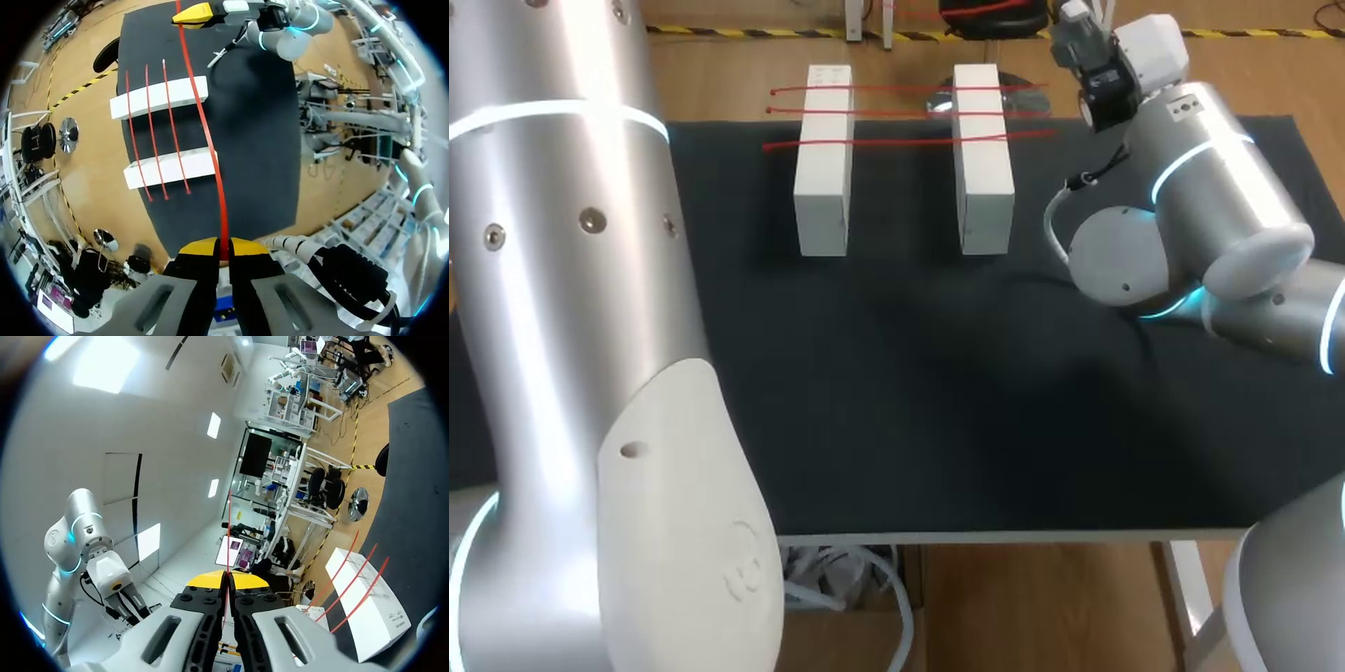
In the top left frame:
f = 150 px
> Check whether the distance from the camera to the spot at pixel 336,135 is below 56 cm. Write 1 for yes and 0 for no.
0
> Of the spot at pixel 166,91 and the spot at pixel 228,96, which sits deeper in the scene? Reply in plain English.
Looking at the spot at pixel 166,91 and the spot at pixel 228,96, the one further back is the spot at pixel 228,96.
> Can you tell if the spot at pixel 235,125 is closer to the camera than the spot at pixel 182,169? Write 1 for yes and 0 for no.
0
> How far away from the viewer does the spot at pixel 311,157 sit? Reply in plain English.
Seen from the camera, the spot at pixel 311,157 lies at a depth of 128.7 cm.
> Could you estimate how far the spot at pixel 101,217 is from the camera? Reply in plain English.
The spot at pixel 101,217 lies at roughly 120.4 cm from the camera.
